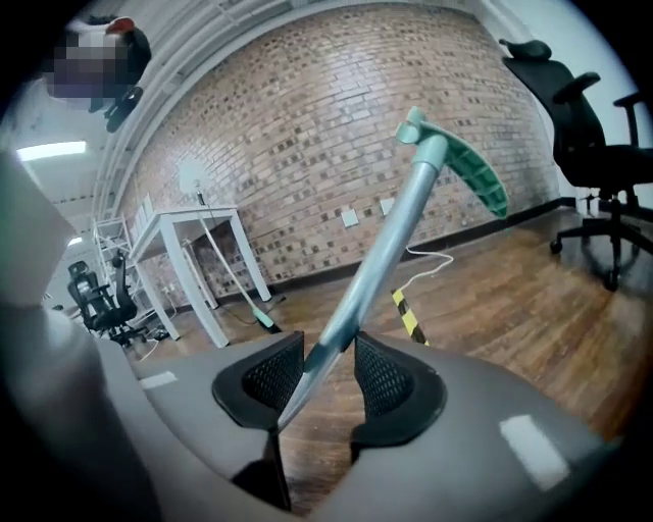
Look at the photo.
The estimated depth of pixel column 411, row 275 from the camera is 770 millimeters.
From pixel column 454, row 238 to pixel column 224, row 193 it is 1714 millimeters.
Pixel column 454, row 238 lies at roughly 855 millimeters from the camera.
Pixel column 293, row 278 is at a depth of 1131 millimeters.
The camera sees pixel column 322, row 238 at a depth of 1014 millimeters.
From the viewpoint of this photo, pixel column 338, row 229 is 982 millimeters away.
The real-world distance between pixel column 293, row 278 and pixel column 365, row 149 is approximately 1009 millimeters.
